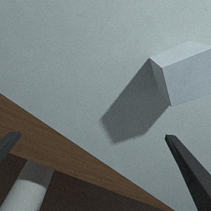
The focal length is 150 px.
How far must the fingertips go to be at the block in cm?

10.3cm.

